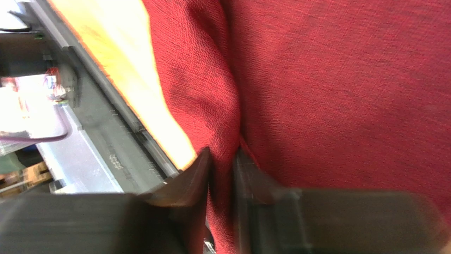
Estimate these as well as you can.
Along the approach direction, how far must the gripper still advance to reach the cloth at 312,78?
10mm.

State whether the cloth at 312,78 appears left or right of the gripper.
Right.

